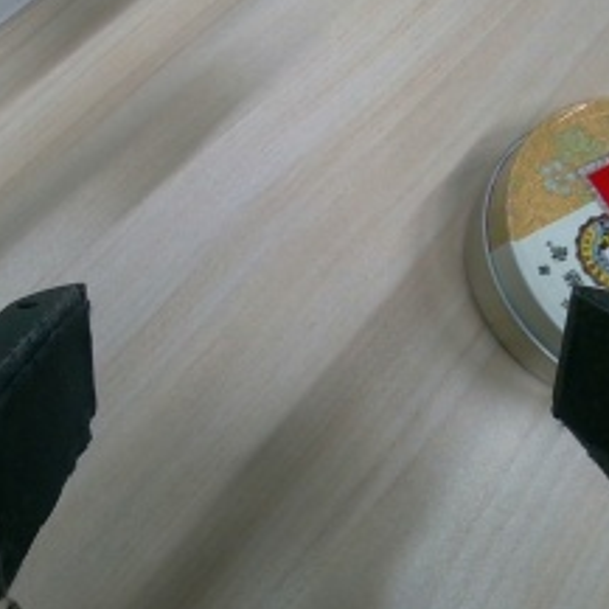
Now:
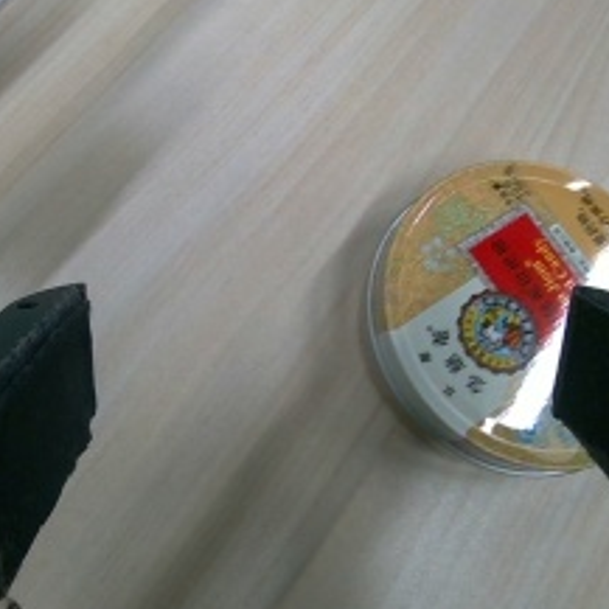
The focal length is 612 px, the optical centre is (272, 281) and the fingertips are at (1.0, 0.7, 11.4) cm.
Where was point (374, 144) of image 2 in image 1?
[482, 85]
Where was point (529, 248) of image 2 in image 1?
out of view
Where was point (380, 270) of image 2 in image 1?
[499, 188]
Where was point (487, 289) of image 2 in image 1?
[604, 214]
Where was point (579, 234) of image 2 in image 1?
out of view
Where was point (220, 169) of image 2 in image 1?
[334, 94]
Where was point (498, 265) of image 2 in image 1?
out of view
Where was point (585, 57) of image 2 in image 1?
out of view
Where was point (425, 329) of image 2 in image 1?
[544, 244]
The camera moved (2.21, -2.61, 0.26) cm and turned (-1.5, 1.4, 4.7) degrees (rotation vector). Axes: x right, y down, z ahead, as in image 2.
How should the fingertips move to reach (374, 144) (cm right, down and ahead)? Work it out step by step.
Same point in image 1: (482, 85)
Lens distortion: small
Corrected for the turn = (482, 85) rotated by (1.5, -1.4, -4.7) degrees = (450, 53)
Parallax in y = 53 - 144 = -91 px
Pixels from centre = 53 - 281 = -228 px
Depth = (focal length * move down - pixels from centre * move ahead) / parallax = (612 * (-2.61) - (-228) * 0.26) / (-91) = (-1597.32 - (-59.28)) / (-91) = -1538.04 / (-91) = 16.9 cm
Right of the camera = (x - centre x) * depth / focal length = (374 - 272) * 16.9 / 612 = 2.8 cm
Down from the camera = (y - centre y) * depth / focal length = (144 - 281) * 16.9 / 612 = -3.8 cm
Offset = (right, down, depth) - fingertips = (2.8, -3.8, 16.9) - (1.0, 0.7, 11.4) = (1.8, -4.5, 5.5) cm
Between the fingers? no
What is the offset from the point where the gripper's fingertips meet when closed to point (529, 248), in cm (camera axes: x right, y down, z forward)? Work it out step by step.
Same point in image 1: out of view, so can't triangulate
Depth by eye: about 13.8 cm
Right of the camera = (x - centre x) * depth / focal length = (529 - 272) * 13.8 / 612 = 5.8 cm
Down from the camera = (y - centre y) * depth / focal length = (248 - 281) * 13.8 / 612 = -0.7 cm
Offset = (right, down, depth) - fingertips = (5.8, -0.7, 13.8) - (1.0, 0.7, 11.4) = (4.8, -1.4, 2.4) cm
Between the fingers? no
